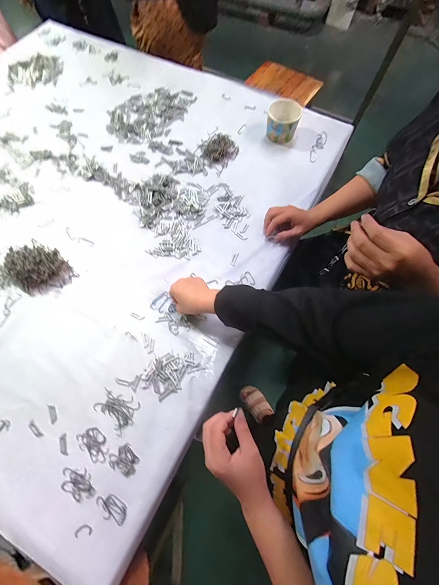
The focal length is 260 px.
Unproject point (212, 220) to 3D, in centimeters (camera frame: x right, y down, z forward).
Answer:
(-1.9, -18.3, 65.3)

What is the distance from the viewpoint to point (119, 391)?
50.5cm

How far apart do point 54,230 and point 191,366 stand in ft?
1.60

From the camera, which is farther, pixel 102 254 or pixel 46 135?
pixel 46 135

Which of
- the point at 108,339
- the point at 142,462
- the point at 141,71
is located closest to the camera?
the point at 142,462

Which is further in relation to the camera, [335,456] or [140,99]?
[140,99]

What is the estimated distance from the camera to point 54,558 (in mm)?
417

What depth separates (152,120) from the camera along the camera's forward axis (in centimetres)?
78.8

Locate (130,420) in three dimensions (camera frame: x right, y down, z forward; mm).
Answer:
(-168, 242, 487)

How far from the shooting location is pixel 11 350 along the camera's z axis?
53.6 centimetres

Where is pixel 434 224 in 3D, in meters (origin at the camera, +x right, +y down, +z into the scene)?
(0.358, -0.113, 0.429)

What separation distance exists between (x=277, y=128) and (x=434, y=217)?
476 millimetres

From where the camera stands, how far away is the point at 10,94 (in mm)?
841

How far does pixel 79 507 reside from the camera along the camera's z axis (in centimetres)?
43.7

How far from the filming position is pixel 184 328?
55.3cm

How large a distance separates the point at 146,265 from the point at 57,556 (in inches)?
21.05

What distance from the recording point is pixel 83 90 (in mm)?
861

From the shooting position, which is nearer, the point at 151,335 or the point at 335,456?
the point at 335,456

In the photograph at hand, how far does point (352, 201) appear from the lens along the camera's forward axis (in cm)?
62.7

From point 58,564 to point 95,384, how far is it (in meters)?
0.27

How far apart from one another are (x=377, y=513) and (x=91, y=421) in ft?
1.54

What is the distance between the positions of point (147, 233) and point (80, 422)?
43.2 cm

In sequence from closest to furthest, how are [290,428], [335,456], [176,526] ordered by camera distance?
[335,456] → [290,428] → [176,526]
